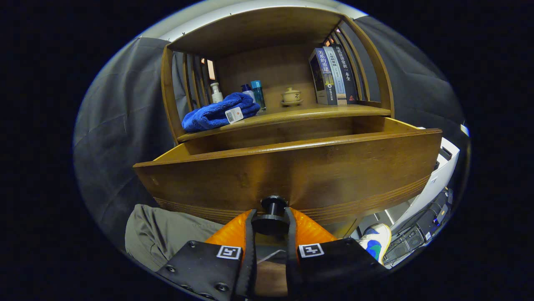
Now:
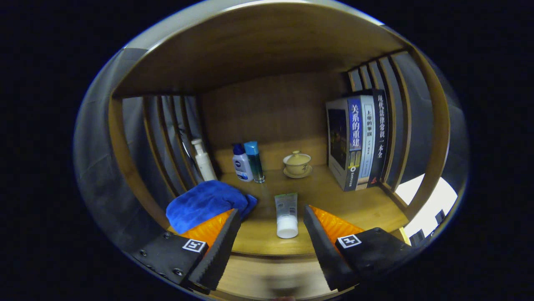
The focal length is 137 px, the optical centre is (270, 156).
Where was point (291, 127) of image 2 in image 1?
[285, 76]
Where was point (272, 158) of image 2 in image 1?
[272, 97]
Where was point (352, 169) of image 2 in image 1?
[328, 85]
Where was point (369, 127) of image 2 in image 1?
[333, 61]
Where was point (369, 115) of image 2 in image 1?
[331, 55]
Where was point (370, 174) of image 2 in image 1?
[345, 91]
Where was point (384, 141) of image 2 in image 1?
[348, 71]
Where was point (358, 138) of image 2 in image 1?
[327, 66]
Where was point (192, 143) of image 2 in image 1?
[211, 85]
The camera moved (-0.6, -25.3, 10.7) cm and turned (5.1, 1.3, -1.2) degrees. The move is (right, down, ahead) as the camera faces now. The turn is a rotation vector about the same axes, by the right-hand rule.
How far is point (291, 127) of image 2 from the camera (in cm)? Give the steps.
Match in image 1: (285, 76)
Lens distortion: too large to triangulate
Depth ~ 44.2 cm
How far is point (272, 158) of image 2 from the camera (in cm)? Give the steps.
Match in image 1: (272, 97)
Lens distortion: too large to triangulate
Depth ~ 49.2 cm
